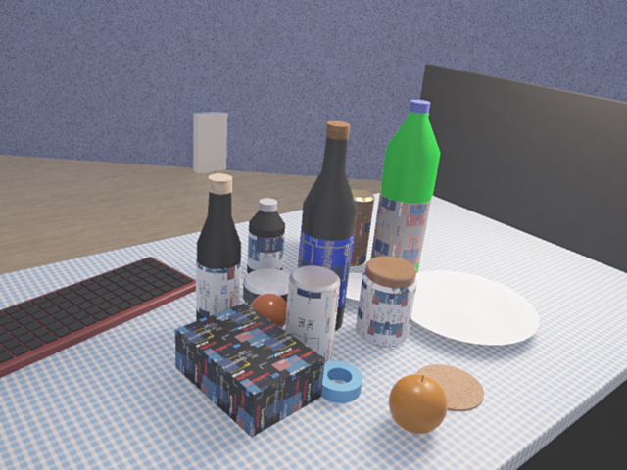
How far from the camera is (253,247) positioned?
3.092 feet

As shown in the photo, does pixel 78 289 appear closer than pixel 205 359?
No

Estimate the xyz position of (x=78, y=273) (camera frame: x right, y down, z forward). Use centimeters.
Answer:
(-38.5, 6.4, 92.4)

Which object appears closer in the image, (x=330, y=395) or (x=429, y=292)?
(x=330, y=395)

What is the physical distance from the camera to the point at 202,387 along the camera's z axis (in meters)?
0.681

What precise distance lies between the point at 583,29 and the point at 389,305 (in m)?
3.790

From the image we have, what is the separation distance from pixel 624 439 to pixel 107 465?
1069 mm

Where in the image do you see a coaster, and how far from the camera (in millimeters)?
[456, 386], 732 millimeters

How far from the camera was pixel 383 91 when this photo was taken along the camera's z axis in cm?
391.7

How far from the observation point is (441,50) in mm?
3821

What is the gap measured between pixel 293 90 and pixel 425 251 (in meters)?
2.972

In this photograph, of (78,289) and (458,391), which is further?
(78,289)

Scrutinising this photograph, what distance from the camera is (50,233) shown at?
2.891m

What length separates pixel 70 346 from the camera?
742 mm

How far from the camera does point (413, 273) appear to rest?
779 mm

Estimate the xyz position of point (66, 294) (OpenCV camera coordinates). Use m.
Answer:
(-0.367, 0.088, 0.835)

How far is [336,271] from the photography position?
2.581 ft

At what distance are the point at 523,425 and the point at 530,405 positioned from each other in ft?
0.141

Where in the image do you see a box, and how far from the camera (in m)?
[249, 366], 0.643 m
